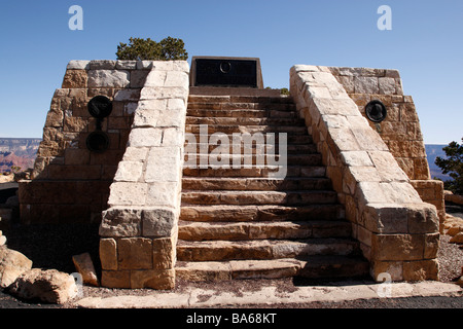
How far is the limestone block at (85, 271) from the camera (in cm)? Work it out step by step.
Edge pixels: (80, 254), (93, 286)
Real size ≈ 35.0 cm
Size in pixels = √((93 - 80)² + (286 - 254)²) = 35 px
Focal length ≈ 320 px
Depth = focal length × real size / size in pixels = 320 × 35.0 / 35 = 320.0 cm
